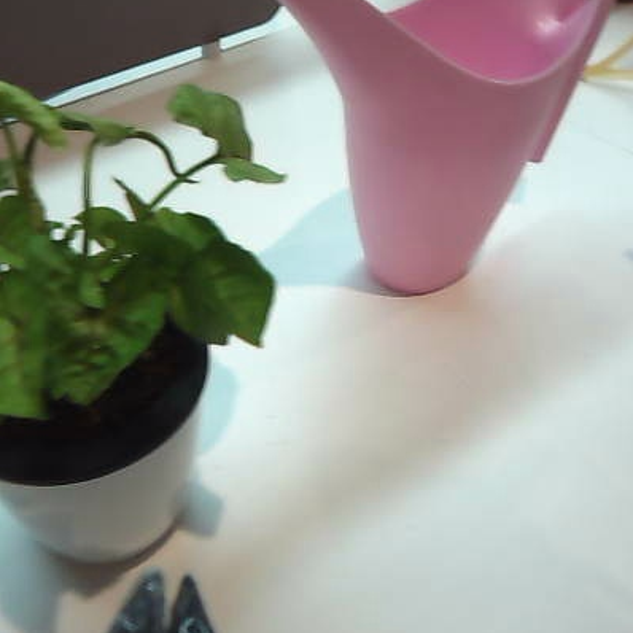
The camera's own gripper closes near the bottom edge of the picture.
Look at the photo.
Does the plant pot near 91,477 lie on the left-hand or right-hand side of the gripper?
Looks like left.

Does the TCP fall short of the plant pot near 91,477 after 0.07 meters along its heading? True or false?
True.

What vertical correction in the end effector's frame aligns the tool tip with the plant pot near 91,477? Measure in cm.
Go 13.1 centimeters down.

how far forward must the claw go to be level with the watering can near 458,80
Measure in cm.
Still 35.5 centimeters.

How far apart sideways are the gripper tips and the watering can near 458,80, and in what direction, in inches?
That's 5.0 inches right.

